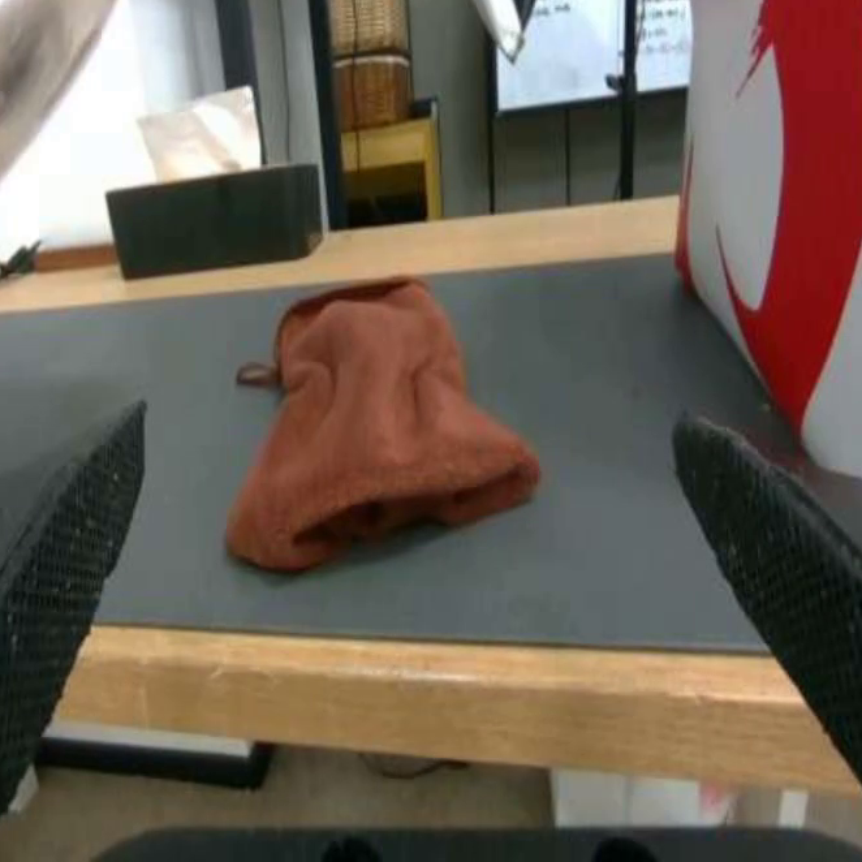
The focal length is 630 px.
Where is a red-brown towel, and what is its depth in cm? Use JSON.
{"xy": [379, 443], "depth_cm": 22.8}
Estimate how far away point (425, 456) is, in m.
0.227
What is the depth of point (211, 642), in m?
0.207
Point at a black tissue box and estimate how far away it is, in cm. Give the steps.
Location: (236, 219)
Opposite edges: (114, 236), (319, 207)
Apparent span = √((319 − 114)² + (236 − 207)²) = 207 px
Actual span ≈ 24.8 cm
Distance = focal length × actual span ÷ apparent span = 630 × 24.8 ÷ 207 = 75.5 cm
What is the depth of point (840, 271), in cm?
21.2
